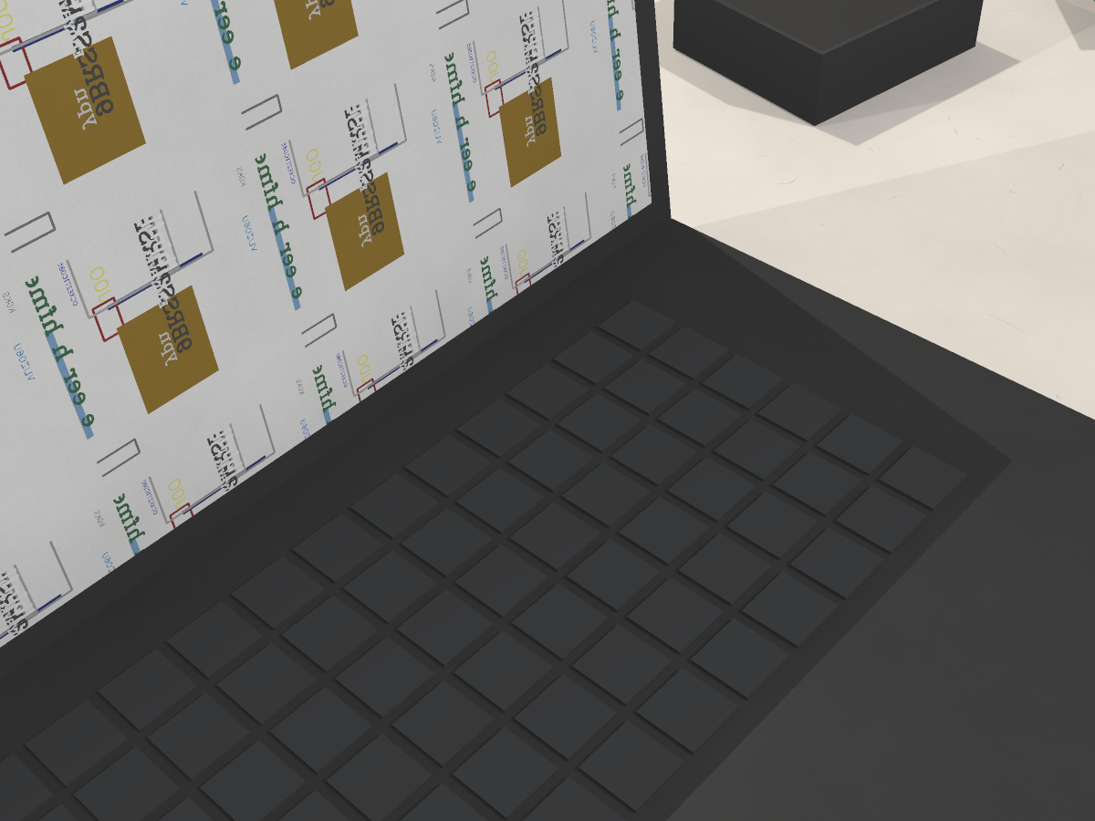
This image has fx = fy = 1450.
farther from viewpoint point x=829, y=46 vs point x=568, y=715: point x=829, y=46
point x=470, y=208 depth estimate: 15.4 in
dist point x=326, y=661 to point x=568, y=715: 2.3 in
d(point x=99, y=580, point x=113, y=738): 1.7 in
